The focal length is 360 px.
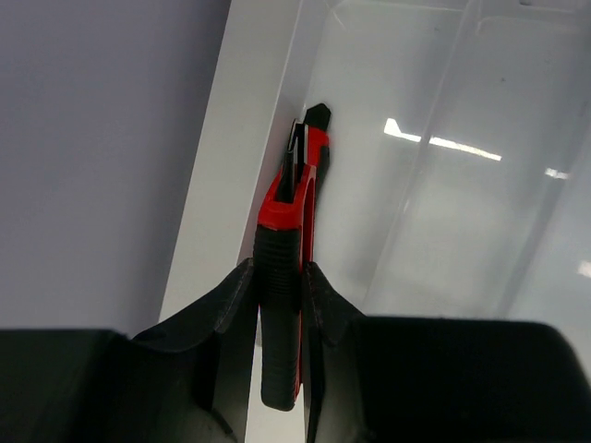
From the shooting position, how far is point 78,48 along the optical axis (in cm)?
23.9

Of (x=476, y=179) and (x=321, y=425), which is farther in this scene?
(x=476, y=179)

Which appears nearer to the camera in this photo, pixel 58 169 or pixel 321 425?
pixel 321 425

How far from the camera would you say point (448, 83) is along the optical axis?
23.6 centimetres

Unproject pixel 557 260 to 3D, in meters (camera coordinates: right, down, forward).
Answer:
(0.162, 0.020, 0.218)

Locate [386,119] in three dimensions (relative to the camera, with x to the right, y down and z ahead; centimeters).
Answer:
(6.7, -7.6, 25.5)

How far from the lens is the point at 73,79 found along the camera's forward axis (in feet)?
0.798

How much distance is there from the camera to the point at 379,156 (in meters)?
0.258

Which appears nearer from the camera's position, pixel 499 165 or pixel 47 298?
pixel 499 165

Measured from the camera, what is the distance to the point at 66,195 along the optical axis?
0.266 metres

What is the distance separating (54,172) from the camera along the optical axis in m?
0.253

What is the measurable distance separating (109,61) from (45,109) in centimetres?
5.9

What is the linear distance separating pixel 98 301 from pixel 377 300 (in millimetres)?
248

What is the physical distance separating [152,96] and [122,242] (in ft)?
0.436

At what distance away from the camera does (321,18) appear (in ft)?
0.882

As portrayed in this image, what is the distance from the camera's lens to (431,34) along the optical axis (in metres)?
0.238

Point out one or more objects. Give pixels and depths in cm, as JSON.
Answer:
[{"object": "red utility knife", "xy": [294, 198], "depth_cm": 12.6}, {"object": "white tray", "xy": [434, 212], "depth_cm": 24.5}]

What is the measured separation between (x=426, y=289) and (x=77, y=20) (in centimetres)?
29.4
